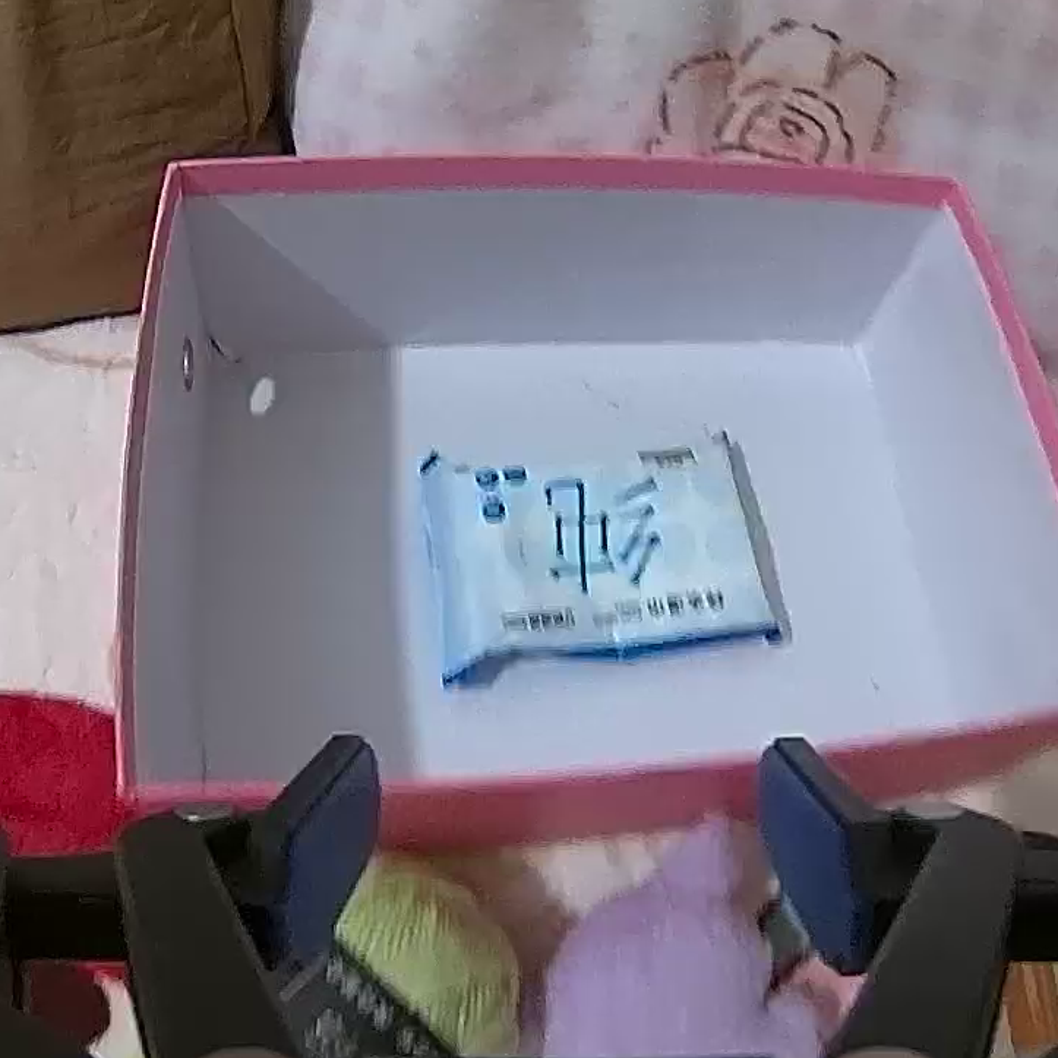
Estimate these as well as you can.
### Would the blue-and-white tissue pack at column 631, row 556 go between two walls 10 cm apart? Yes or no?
yes

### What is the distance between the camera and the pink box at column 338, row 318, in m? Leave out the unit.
0.405

